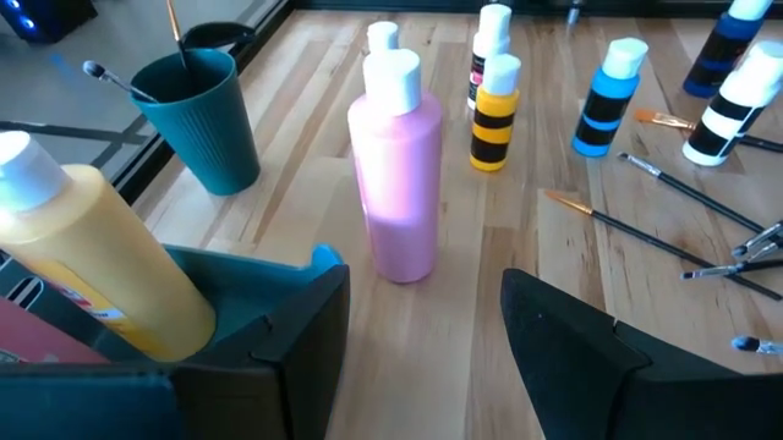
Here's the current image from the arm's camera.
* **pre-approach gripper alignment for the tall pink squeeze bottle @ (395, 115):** 10 millimetres to the left, 39 millimetres up
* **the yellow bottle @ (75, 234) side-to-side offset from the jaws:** 148 millimetres to the left
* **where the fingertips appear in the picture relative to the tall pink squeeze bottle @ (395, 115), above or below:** below
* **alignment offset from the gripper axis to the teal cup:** 156 millimetres to the left, 31 millimetres up
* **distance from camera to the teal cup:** 291 millimetres
